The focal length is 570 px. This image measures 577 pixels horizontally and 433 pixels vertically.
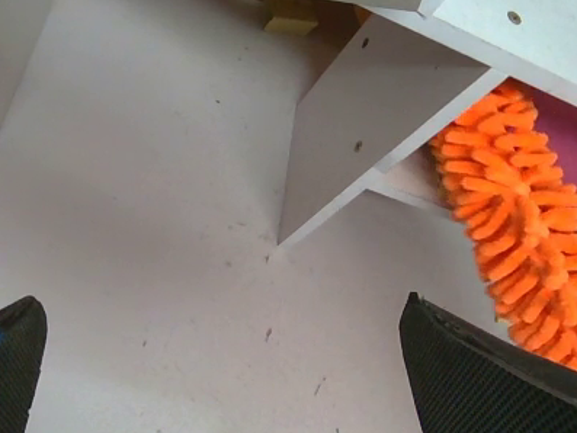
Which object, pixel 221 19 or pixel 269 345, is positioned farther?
pixel 221 19

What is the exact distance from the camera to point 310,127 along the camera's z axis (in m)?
0.497

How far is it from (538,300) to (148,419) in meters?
0.253

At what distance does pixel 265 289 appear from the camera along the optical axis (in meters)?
0.454

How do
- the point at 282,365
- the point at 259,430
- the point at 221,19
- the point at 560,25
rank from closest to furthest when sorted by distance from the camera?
the point at 560,25 < the point at 259,430 < the point at 282,365 < the point at 221,19

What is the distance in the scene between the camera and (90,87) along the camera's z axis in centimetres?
45.7

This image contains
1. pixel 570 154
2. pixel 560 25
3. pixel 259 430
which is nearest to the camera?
pixel 560 25

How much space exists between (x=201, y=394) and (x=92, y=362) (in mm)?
80

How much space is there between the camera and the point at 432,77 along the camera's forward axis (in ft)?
1.090

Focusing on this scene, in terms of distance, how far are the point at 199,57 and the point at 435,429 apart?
0.453 m

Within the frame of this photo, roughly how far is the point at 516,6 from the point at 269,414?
0.301 metres

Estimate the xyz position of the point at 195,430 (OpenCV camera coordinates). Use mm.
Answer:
(-64, 148, 384)

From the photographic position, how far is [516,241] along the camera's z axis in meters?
0.342

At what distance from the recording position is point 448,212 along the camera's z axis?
407 mm

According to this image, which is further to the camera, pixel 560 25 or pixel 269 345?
pixel 269 345

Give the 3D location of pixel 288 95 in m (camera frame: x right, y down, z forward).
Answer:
(-0.001, -0.114, 0.549)

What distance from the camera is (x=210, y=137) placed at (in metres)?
0.490

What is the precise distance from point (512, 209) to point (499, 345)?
0.252 meters

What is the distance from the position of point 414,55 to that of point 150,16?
0.873ft

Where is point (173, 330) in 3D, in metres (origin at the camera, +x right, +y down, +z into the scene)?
(-0.084, 0.083, 0.406)

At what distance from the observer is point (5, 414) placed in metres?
0.114

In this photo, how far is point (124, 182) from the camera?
1.432ft

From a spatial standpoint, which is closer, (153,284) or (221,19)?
(153,284)
